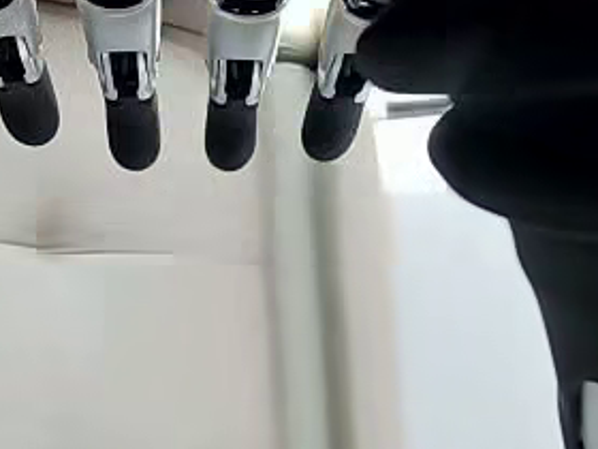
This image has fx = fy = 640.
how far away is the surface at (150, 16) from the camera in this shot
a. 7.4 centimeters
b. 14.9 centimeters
b.
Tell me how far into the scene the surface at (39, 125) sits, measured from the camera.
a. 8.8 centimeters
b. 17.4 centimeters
b.
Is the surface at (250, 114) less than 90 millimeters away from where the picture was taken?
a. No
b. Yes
a.
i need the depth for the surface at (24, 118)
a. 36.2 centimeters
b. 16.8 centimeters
b.
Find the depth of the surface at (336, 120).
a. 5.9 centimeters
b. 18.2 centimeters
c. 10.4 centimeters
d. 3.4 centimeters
b.
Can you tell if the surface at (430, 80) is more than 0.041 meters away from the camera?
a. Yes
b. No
a.
